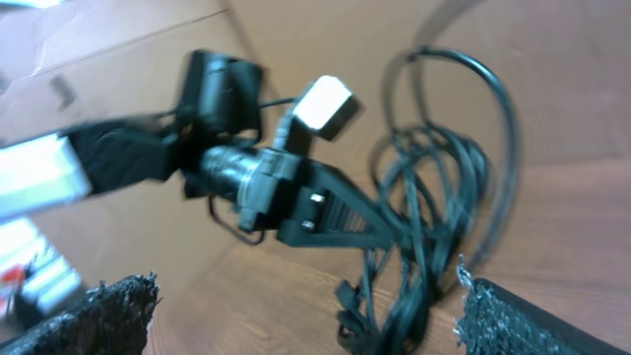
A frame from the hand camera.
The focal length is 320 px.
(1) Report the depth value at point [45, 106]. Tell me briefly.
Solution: Point [45, 106] is at a depth of 77.4 cm.
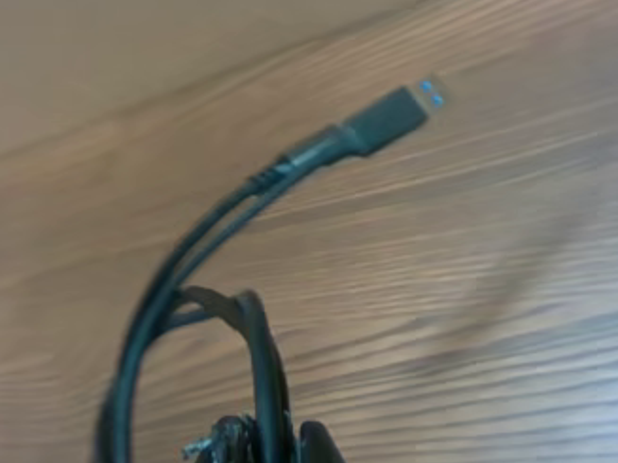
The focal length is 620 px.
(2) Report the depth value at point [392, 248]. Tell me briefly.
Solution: Point [392, 248] is at a depth of 42.3 cm.
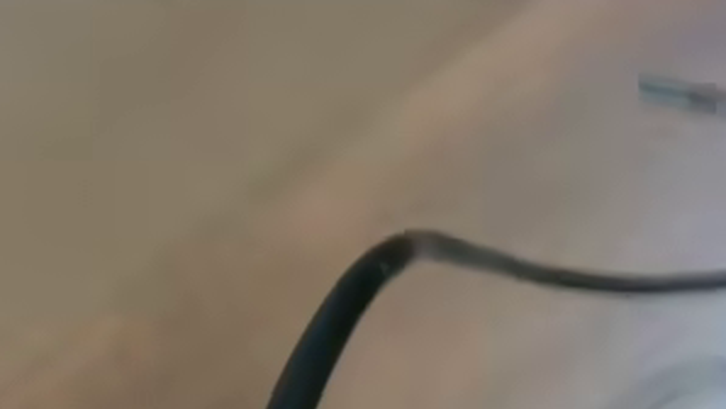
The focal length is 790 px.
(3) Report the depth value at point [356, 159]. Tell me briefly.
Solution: Point [356, 159] is at a depth of 71.7 cm.
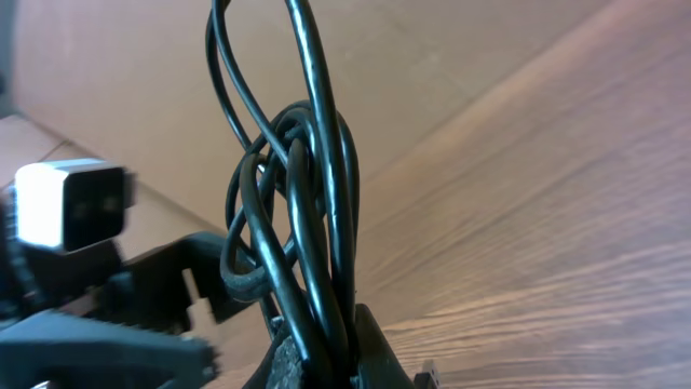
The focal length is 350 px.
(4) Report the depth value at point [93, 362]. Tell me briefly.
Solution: Point [93, 362] is at a depth of 13.1 cm.
